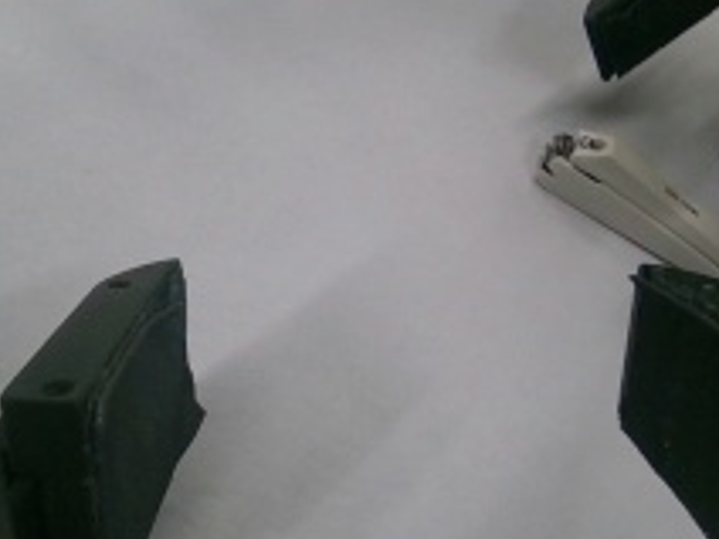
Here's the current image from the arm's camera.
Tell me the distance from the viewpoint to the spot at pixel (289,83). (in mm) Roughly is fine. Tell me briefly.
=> It's about 175 mm away.
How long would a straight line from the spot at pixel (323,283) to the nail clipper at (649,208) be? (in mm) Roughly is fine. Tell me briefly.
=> Somewhere around 90 mm.
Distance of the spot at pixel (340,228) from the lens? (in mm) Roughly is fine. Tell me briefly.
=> 156 mm or so.
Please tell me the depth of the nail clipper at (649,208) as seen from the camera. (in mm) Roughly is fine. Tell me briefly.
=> I'd say 186 mm.
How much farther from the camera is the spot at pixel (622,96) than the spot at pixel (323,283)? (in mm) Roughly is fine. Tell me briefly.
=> Something like 83 mm.
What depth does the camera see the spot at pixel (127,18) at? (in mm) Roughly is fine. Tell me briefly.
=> The depth is 164 mm.
